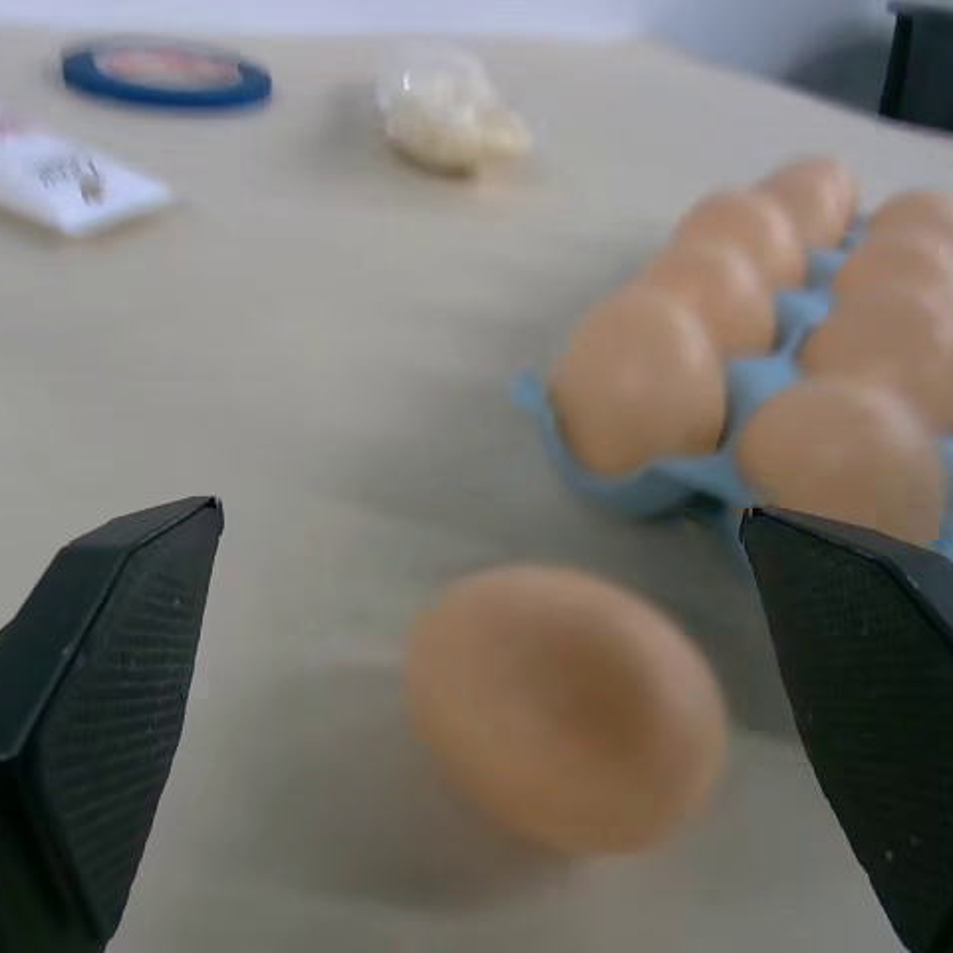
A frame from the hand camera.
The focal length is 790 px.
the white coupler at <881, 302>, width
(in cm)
The camera can't see the white coupler from here.
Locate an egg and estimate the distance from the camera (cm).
<568, 707>, 10.4 centimetres
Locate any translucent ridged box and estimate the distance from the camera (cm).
I can't find the translucent ridged box in this picture.
